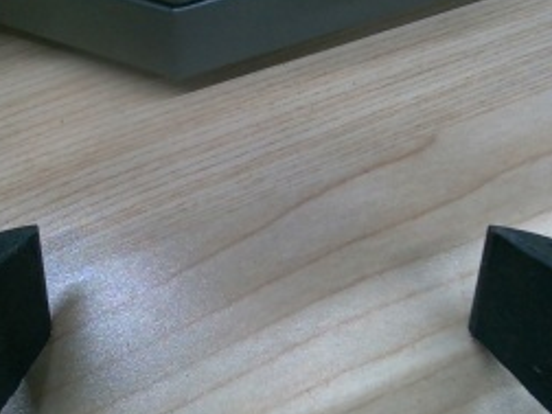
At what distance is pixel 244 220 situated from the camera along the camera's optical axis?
0.358 feet

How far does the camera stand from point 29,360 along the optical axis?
0.07 meters

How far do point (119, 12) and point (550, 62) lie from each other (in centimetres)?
11.8

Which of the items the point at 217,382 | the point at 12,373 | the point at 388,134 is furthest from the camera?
the point at 388,134

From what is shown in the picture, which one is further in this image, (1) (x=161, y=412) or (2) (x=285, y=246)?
(2) (x=285, y=246)

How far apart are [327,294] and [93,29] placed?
0.265 ft

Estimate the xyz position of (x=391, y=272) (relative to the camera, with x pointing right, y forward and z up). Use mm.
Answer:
(24, 107, -14)

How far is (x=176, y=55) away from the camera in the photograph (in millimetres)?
107

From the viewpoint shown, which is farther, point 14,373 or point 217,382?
point 217,382

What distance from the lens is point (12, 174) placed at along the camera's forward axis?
108 mm

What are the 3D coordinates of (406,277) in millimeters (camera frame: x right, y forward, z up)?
(28, 107, -15)

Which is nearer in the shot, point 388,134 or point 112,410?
point 112,410

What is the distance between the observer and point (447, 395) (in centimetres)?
9.6

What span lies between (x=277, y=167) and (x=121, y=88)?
0.05 metres

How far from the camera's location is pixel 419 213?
116 millimetres

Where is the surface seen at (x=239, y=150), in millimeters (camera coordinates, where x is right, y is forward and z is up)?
(-9, 118, 14)

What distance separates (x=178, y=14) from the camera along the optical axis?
98mm

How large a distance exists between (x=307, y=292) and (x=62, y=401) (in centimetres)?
5.4

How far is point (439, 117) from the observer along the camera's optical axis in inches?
5.13

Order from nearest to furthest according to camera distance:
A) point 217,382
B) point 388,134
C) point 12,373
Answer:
point 12,373 < point 217,382 < point 388,134

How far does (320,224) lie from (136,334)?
47 millimetres

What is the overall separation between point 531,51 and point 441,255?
0.242 ft

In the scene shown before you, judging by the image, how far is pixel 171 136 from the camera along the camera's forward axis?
118mm
